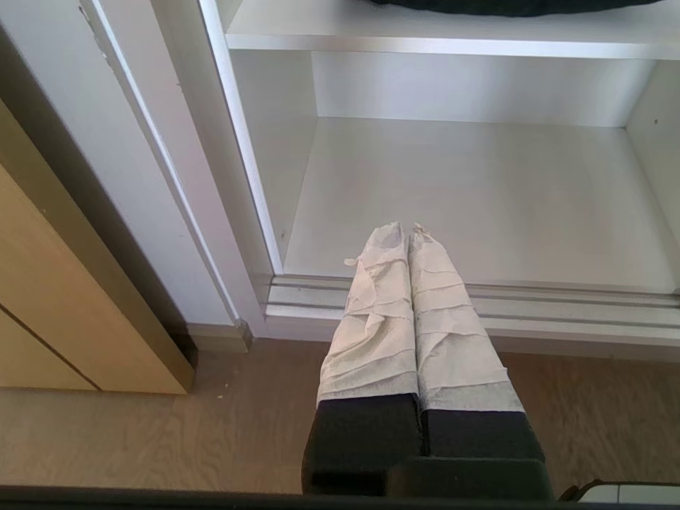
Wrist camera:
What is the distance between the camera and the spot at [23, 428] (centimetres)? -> 79.1 cm.
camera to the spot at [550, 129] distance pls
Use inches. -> 43.9 in.
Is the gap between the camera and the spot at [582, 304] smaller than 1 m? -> Yes.
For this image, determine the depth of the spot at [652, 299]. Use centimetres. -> 80.3 cm.
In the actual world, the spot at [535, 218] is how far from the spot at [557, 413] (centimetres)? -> 38.5 cm.
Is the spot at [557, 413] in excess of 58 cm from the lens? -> Yes.
